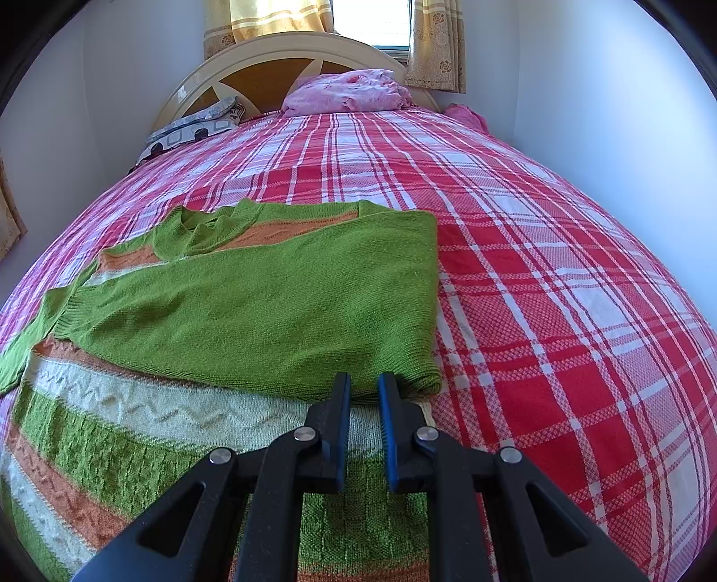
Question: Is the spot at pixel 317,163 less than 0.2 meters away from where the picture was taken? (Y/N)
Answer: N

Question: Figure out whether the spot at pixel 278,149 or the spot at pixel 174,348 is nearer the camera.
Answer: the spot at pixel 174,348

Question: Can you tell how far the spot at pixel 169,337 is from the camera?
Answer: about 0.143 meters

